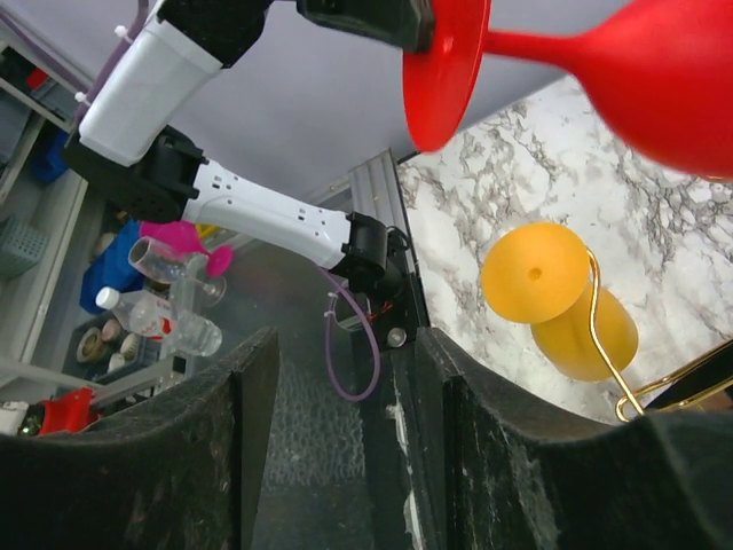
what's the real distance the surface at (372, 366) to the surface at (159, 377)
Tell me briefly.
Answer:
Roughly 0.463 metres.
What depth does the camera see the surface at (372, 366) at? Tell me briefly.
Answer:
I'd estimate 0.646 metres.
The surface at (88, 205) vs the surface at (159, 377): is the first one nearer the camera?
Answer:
no
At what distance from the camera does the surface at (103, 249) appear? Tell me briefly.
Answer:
Around 2.595 metres.
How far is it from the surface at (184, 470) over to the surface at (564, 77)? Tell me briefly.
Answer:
Somewhere around 0.800 metres.
